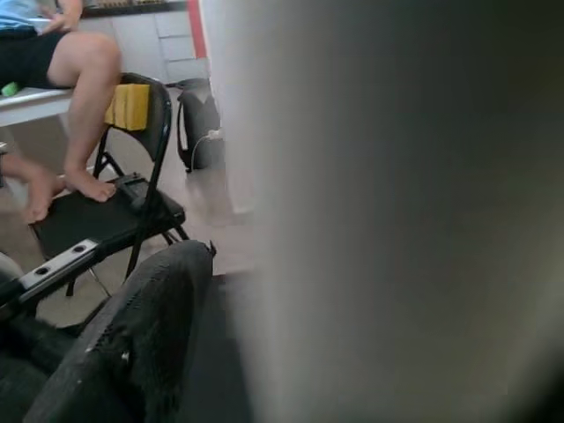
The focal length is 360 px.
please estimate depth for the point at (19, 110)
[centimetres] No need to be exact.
94 centimetres
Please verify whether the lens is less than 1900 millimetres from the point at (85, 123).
yes
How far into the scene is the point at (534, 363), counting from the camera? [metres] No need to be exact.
0.09 metres
